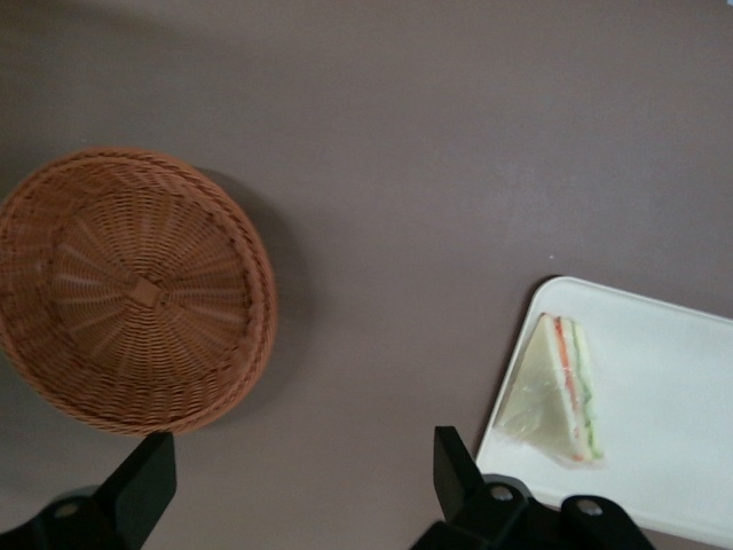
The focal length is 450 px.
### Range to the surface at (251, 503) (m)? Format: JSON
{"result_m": 0.539}

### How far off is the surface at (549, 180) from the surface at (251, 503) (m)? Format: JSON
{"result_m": 0.508}

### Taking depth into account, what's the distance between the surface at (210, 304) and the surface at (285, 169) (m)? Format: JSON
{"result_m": 0.166}

